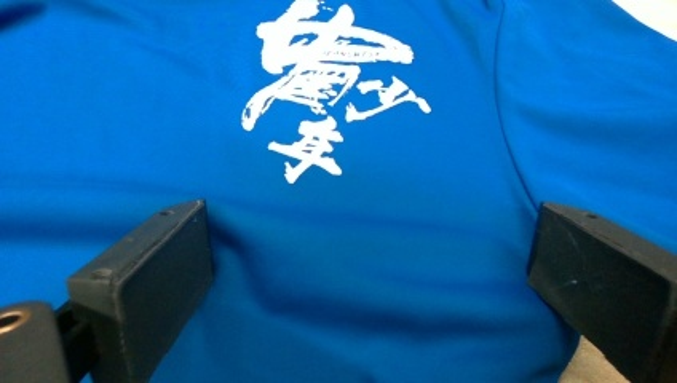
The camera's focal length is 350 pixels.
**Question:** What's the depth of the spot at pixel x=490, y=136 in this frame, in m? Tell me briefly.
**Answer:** Looking through the camera, the spot at pixel x=490, y=136 is about 0.102 meters away.

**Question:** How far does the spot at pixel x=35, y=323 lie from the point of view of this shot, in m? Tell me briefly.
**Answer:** Looking through the camera, the spot at pixel x=35, y=323 is about 0.050 meters away.

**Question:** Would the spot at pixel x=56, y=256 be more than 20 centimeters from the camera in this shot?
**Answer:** No

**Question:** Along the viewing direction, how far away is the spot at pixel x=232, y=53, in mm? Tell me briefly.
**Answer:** The spot at pixel x=232, y=53 is at a depth of 128 millimeters.

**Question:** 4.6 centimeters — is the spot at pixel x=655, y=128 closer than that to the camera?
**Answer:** No

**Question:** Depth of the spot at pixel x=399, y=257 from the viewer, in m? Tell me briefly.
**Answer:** The spot at pixel x=399, y=257 lies at roughly 0.086 meters from the camera.

